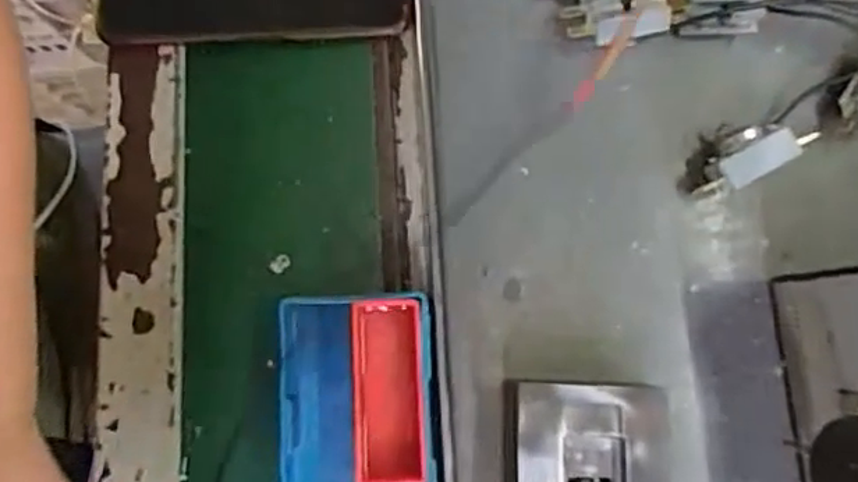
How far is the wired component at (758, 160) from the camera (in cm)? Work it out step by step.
Endpoints: (679, 181), (821, 135)
Real span ≈ 7.2 cm
Apparent span = √((821 - 679)² + (181 - 135)²) = 149 px
Focal length ≈ 790 px
Depth = focal length × real span / apparent span = 790 × 7.2 / 149 = 38.2 cm
